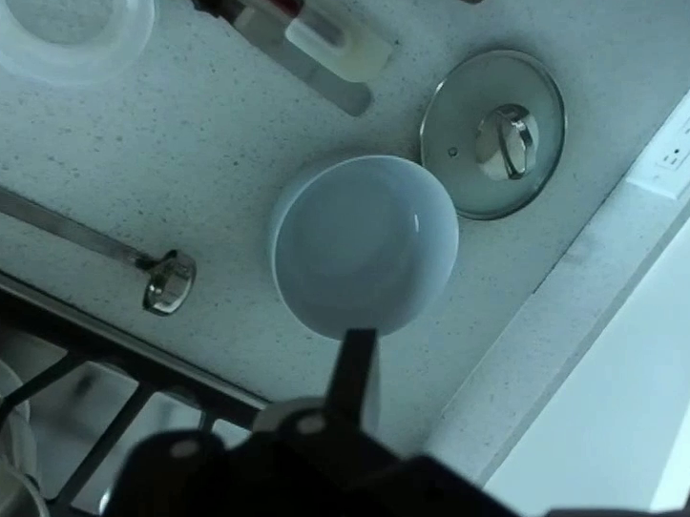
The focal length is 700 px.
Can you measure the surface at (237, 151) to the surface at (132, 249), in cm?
12.1

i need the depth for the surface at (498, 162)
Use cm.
69.7

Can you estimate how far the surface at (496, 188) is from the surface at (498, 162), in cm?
3.1

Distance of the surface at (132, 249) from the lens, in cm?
61.7

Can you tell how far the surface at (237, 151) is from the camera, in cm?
62.1

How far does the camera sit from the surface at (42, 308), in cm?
58.7

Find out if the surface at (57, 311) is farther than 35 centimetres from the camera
Yep

